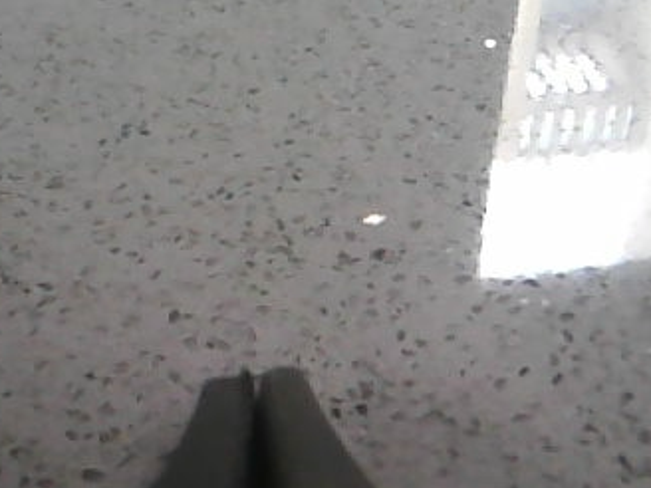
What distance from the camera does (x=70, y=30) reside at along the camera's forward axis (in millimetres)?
256

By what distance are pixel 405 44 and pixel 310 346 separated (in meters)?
0.11

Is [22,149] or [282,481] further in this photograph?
[22,149]

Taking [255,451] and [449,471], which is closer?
[255,451]

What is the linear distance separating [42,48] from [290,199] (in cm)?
8.8

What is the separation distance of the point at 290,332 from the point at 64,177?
6.6 centimetres

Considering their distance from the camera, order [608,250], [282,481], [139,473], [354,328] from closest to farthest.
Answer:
[282,481] → [139,473] → [354,328] → [608,250]

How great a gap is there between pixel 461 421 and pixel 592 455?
21 millimetres

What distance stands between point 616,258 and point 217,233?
8.0 cm

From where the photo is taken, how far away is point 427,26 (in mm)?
266

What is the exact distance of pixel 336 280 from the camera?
19.1cm

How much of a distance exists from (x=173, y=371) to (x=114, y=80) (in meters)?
0.10

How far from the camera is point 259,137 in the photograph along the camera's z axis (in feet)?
0.74

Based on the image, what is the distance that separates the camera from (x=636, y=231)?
0.21 metres

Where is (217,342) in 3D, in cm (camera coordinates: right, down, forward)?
(-2.0, 1.8, 17.7)

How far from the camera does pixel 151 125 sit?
0.740ft

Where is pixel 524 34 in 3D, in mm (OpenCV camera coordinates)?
(53, -56, 265)

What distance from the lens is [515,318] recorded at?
0.610 feet

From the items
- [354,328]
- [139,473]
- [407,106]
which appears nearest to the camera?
[139,473]

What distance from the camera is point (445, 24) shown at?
26.7cm

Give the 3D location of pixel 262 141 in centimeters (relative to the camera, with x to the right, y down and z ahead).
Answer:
(-1.4, -2.3, 22.3)

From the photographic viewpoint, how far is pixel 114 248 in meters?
0.19
